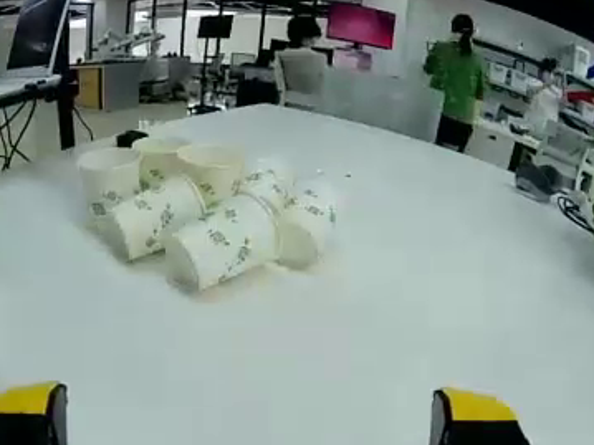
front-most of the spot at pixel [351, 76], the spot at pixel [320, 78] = the spot at pixel [351, 76]
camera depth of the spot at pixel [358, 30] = 2.60 metres
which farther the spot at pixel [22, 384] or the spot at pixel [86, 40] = the spot at pixel [86, 40]
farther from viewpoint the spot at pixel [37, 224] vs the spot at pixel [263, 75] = the spot at pixel [263, 75]
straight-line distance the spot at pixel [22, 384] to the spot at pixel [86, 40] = 6.19 metres
